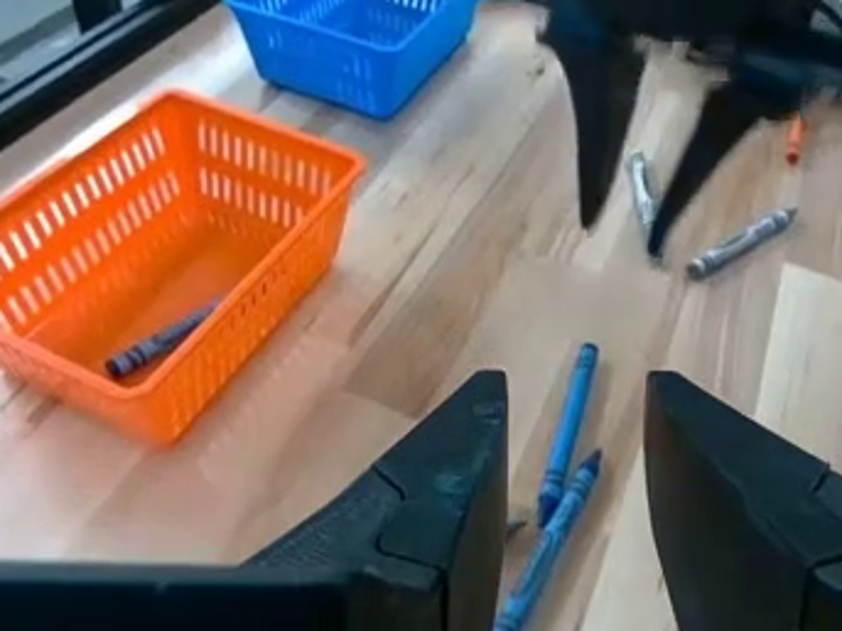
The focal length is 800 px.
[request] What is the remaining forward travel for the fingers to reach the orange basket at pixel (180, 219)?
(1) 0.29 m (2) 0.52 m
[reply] 1
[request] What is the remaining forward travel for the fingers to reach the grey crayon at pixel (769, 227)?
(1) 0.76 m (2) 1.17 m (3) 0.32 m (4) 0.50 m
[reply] 3
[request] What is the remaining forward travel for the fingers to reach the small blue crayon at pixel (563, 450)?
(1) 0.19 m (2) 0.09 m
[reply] 1
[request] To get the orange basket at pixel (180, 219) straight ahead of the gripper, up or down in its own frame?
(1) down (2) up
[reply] 1
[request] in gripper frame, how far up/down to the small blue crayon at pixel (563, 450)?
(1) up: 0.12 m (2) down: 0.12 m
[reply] 2
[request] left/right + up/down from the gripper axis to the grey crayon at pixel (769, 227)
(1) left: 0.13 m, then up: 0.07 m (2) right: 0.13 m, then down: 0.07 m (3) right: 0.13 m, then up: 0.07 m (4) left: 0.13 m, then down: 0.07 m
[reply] 2
